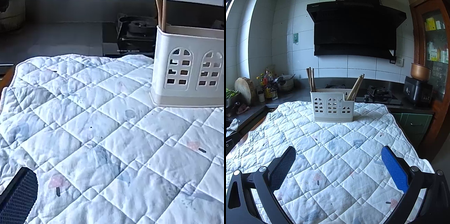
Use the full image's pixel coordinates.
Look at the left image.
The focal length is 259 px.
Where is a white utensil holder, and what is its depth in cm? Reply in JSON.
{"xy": [197, 68], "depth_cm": 45.9}
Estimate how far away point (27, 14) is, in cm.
107.0
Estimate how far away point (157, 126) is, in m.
0.43
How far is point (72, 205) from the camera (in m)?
0.28
